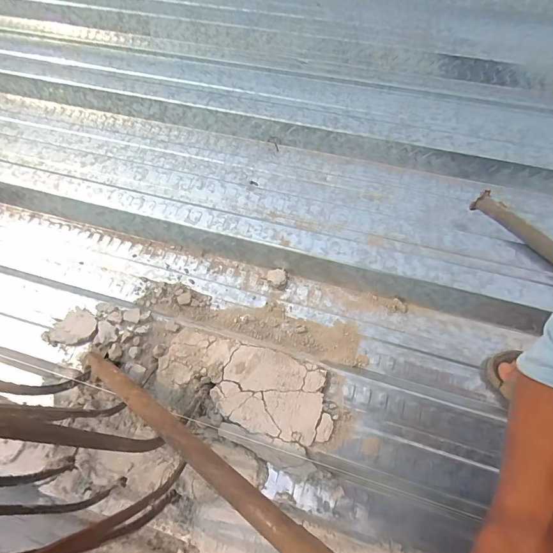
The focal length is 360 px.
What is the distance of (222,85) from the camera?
90.4 centimetres

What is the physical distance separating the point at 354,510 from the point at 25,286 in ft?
2.316

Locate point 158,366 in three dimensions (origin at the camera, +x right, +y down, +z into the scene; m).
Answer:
(-0.195, 0.149, 0.595)

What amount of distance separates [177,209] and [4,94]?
0.730 metres

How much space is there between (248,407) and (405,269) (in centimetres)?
37.2

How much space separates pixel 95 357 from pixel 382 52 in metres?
0.993

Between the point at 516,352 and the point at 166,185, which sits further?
the point at 166,185

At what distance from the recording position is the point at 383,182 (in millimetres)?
814

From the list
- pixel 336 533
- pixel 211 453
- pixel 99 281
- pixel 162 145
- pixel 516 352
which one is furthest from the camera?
pixel 162 145

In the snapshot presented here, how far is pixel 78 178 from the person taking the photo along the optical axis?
798 mm

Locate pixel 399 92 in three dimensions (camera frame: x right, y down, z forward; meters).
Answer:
(0.307, -0.458, 0.894)

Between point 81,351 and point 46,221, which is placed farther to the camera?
point 46,221

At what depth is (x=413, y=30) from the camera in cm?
95.4

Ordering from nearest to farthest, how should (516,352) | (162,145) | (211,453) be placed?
(211,453), (516,352), (162,145)

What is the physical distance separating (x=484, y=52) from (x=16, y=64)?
1.227 meters

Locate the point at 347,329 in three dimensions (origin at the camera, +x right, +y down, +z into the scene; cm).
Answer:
(13.3, 9.9, 67.4)

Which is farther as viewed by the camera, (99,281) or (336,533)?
(99,281)

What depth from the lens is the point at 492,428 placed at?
0.547 m

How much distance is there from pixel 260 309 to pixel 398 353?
0.268 m

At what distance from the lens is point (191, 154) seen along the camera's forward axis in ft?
2.884

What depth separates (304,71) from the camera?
3.186ft

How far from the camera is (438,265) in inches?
26.11

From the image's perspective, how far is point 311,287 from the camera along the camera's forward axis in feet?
2.362
